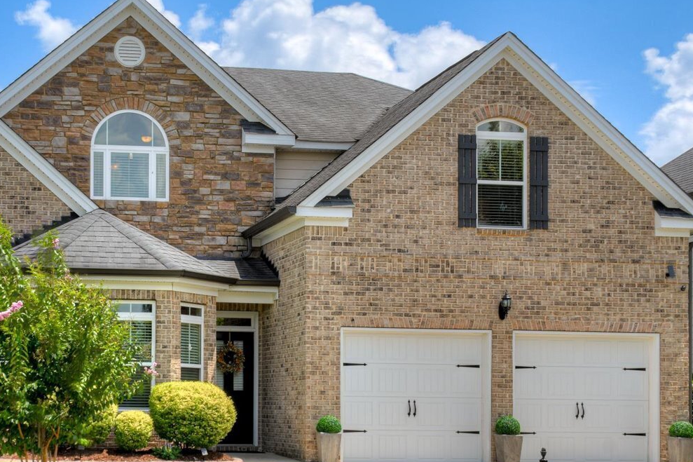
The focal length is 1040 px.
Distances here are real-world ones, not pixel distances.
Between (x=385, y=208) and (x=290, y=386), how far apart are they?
3.63 metres

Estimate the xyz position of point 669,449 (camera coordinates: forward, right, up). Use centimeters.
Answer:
(1921, 584, -397)

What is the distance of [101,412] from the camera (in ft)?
38.0

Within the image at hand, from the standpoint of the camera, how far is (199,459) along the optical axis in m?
16.8

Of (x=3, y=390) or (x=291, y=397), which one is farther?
(x=291, y=397)

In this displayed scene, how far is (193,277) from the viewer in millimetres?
18089

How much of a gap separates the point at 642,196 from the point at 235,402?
869cm

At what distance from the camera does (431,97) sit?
18660 mm

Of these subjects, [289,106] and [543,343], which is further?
[289,106]

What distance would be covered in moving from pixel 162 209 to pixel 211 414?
526 cm

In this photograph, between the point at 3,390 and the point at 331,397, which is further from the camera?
the point at 331,397

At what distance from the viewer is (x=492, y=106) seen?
1925 cm

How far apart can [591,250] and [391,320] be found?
4004mm

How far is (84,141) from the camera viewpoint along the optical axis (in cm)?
2059

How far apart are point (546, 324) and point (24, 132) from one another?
10.7 metres

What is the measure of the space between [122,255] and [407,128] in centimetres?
551

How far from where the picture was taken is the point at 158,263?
17730mm

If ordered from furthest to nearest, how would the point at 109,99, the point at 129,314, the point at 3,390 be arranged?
the point at 109,99 → the point at 129,314 → the point at 3,390

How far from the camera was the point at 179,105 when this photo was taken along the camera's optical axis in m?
21.0

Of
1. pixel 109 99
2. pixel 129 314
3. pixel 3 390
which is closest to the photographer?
pixel 3 390

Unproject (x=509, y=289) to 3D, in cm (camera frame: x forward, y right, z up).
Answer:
(1896, 293, -106)

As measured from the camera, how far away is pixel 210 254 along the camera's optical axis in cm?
2076

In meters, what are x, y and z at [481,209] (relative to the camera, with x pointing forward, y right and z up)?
(19.15, 2.44, 0.38)
